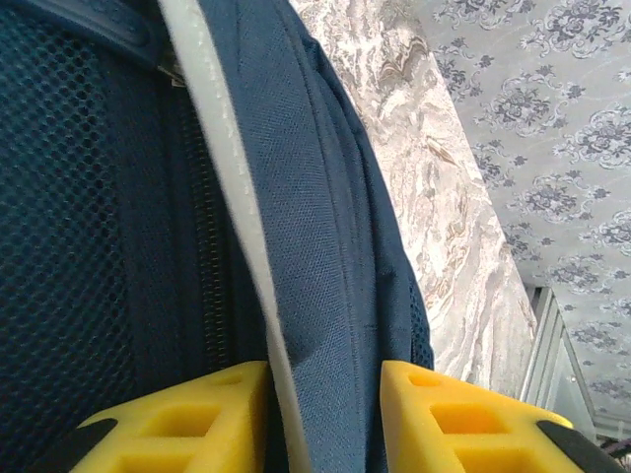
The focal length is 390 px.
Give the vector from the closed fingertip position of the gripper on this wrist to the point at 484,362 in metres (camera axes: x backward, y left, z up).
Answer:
(-0.265, -0.152, -0.081)

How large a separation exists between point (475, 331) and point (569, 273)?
0.223 m

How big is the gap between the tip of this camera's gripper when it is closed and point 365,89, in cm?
21.8

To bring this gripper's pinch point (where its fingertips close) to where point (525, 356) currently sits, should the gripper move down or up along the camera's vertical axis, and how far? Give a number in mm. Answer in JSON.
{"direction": "down", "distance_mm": 99}

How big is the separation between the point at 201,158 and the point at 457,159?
1.001 feet

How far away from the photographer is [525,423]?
0.062m

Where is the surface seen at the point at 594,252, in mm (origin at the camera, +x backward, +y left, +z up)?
(-449, -321, -18)

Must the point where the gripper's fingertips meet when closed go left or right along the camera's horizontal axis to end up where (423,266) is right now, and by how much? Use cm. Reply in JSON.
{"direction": "right", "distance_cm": 7.8}

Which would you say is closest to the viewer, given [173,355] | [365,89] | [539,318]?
[173,355]

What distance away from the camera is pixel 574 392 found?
0.548m

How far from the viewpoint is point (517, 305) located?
424 millimetres

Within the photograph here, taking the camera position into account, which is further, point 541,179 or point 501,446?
point 541,179

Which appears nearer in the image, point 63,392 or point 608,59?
point 63,392

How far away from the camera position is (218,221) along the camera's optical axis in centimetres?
9.1

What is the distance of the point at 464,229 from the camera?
35.0cm

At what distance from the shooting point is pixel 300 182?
76 millimetres

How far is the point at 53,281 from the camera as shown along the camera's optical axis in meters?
0.072

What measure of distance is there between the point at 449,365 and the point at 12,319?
1.004 feet

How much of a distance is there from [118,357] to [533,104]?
1.403 feet

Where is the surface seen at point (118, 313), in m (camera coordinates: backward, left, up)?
(-0.079, 0.042, -0.016)

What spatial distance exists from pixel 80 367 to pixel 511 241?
0.520 metres

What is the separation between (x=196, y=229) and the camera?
90 mm

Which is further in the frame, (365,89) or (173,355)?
(365,89)

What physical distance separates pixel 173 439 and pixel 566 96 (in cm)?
43.2

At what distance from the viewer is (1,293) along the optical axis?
66mm

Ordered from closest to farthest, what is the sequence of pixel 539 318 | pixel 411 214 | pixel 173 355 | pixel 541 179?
pixel 173 355, pixel 411 214, pixel 541 179, pixel 539 318

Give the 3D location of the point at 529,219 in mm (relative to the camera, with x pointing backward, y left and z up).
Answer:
(-466, -254, 22)
